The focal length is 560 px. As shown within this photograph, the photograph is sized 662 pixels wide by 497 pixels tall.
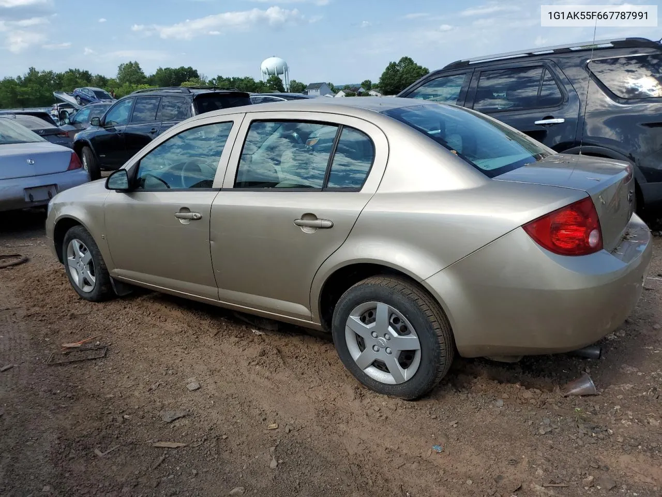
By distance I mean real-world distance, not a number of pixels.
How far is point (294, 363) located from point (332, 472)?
43.6 inches

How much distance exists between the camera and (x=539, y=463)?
255cm

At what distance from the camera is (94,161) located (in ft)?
37.0

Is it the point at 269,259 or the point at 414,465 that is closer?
the point at 414,465

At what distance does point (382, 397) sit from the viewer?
124 inches

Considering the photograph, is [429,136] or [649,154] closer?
[429,136]

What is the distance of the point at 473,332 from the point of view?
2752mm

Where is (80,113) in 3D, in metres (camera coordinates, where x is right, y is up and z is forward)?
(-8.83, 4.77, 19.59)

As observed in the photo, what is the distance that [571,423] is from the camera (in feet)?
9.26

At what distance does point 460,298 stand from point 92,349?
2670 mm

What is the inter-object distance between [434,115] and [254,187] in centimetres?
120

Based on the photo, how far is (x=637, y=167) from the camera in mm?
5289

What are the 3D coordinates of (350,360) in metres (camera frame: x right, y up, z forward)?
(0.11, -0.64, 3.19)

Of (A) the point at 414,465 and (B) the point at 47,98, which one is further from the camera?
(B) the point at 47,98

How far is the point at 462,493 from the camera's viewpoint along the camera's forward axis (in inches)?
94.6

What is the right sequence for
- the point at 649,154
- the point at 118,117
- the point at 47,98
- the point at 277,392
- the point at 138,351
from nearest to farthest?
the point at 277,392
the point at 138,351
the point at 649,154
the point at 118,117
the point at 47,98

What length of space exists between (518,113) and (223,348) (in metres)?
4.18

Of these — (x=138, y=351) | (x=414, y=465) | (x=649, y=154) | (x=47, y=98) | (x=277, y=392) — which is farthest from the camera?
(x=47, y=98)

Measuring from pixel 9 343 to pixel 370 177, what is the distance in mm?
2956

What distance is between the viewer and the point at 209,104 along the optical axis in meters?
9.16

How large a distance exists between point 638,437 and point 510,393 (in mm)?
653

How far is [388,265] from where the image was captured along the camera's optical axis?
286 cm

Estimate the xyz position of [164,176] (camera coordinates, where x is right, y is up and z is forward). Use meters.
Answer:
(-1.22, 0.53, 4.07)
